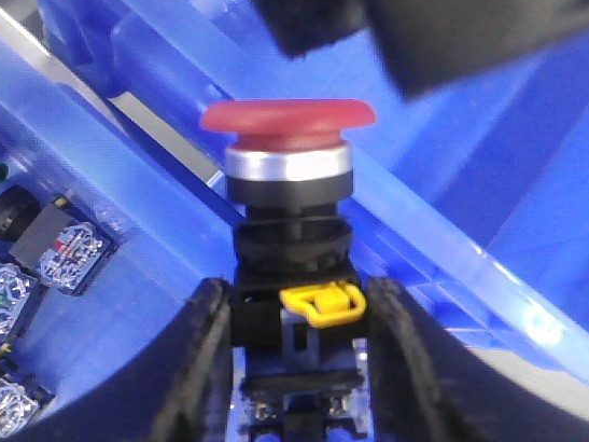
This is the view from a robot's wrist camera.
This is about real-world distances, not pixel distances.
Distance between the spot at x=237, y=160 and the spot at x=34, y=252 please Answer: That's roughly 21.1 centimeters.
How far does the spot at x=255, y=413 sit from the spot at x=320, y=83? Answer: ~29.0 centimeters
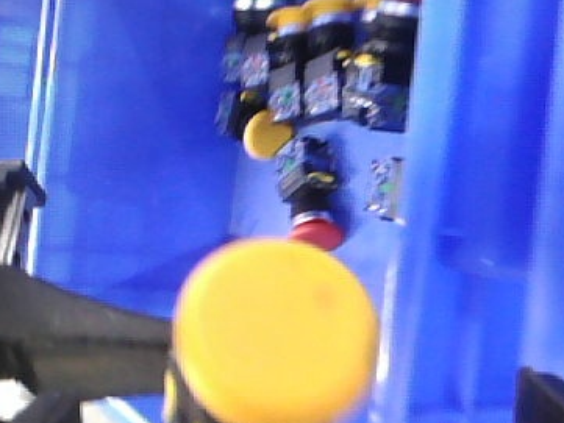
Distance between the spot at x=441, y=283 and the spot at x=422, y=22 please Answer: That's roughly 7.8 centimeters.
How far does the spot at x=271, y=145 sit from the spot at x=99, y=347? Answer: ~37.1 centimeters
